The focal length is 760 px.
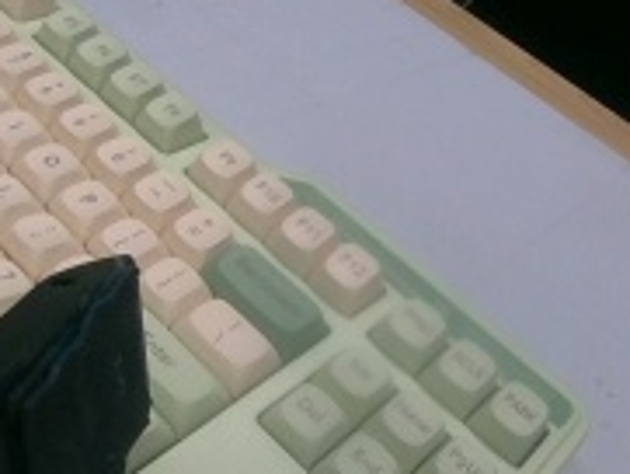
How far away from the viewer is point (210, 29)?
394 millimetres

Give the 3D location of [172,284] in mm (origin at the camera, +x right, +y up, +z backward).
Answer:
(-39, -13, -214)

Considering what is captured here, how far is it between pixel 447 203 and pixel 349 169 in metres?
0.047

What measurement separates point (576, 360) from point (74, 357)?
0.251m

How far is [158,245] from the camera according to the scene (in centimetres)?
22.2

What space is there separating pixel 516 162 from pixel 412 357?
0.204m

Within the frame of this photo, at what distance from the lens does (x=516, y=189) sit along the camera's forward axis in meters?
0.372

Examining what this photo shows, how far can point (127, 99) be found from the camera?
265mm

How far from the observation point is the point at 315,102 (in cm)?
37.3

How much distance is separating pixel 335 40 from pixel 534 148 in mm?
125

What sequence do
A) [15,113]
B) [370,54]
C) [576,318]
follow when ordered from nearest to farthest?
[15,113] → [576,318] → [370,54]

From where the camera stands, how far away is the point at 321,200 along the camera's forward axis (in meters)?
0.263

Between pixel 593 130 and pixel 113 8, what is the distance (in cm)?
30.0

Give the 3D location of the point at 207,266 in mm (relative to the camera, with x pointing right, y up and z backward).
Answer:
(-31, -9, -224)

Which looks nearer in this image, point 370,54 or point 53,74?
point 53,74

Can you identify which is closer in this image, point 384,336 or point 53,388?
point 53,388

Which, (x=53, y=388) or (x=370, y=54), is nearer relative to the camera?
(x=53, y=388)

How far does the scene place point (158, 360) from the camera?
194mm

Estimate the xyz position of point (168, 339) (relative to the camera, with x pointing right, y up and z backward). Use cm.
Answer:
(-3.8, -2.7, -20.0)

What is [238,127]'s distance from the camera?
33.8cm

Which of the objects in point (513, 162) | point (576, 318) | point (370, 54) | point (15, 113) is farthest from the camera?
point (370, 54)

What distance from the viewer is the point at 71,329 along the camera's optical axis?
0.081m

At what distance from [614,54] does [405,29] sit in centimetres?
145.4
